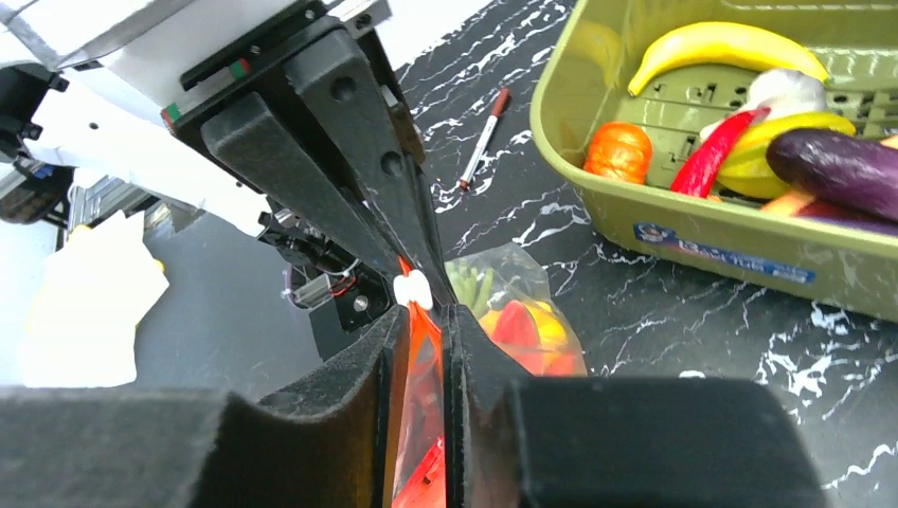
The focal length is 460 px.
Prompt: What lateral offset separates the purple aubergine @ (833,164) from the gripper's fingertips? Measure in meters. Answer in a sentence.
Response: I need to move sideways to line up with the purple aubergine @ (833,164), and the move is 0.267 meters right.

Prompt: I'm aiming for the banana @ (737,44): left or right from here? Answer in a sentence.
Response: To bring the tool in line with the banana @ (737,44), nudge it right.

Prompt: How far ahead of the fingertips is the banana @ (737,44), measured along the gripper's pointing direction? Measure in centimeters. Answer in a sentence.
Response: Moving straight along its axis, the tool tip reaches the level of the banana @ (737,44) after 33.3 centimeters.

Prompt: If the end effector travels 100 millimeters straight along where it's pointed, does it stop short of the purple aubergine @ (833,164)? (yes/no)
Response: Yes

